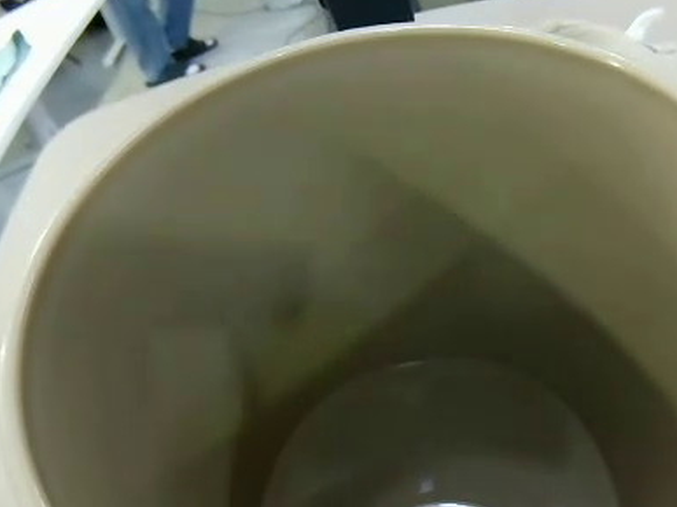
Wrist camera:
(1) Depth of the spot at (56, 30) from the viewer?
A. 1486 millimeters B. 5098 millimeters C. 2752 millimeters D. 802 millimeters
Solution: D
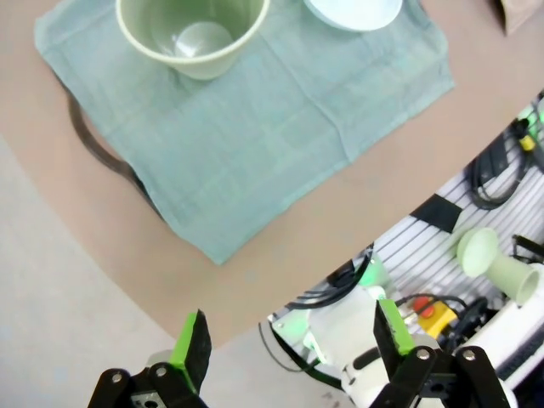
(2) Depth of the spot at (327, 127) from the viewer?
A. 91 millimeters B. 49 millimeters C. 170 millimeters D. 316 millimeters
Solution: D
